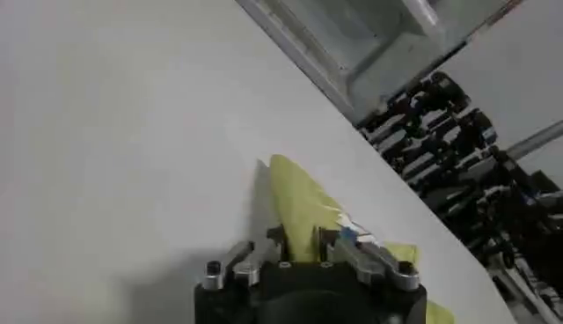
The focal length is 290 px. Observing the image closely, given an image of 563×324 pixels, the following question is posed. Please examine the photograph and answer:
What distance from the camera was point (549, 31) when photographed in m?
1.39

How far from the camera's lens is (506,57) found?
4.808 ft

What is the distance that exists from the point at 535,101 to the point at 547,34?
1.190 feet

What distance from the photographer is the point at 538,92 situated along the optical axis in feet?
5.13

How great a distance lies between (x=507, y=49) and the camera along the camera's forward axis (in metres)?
1.44

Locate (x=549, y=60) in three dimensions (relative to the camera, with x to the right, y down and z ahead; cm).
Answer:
(135.2, -53.2, 146.4)

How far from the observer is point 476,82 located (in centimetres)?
154.7

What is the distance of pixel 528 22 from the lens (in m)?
1.37

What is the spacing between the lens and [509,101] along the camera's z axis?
1.60m

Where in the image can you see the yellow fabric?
(299, 198)

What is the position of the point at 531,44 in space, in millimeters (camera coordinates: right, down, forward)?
(1229, -596, 1423)

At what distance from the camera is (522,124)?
1.64m
